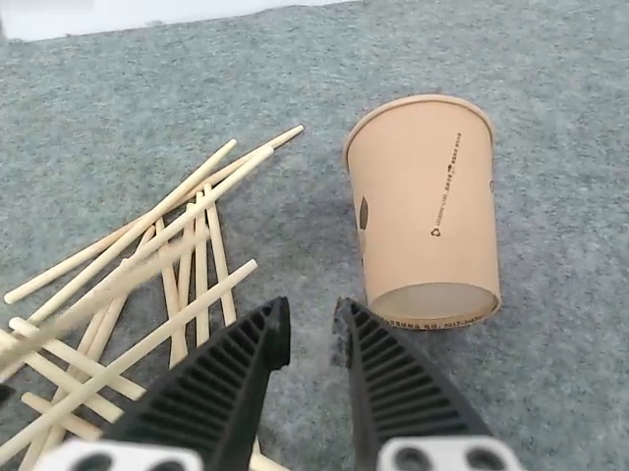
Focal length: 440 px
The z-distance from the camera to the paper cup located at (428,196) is 0.175 m.
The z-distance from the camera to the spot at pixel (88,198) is 0.269 m.
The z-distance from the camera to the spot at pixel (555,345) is 0.197 m.
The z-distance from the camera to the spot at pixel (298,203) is 0.254 m.
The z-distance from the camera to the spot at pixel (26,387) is 0.201 m.
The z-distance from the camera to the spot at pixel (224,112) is 0.307 m.
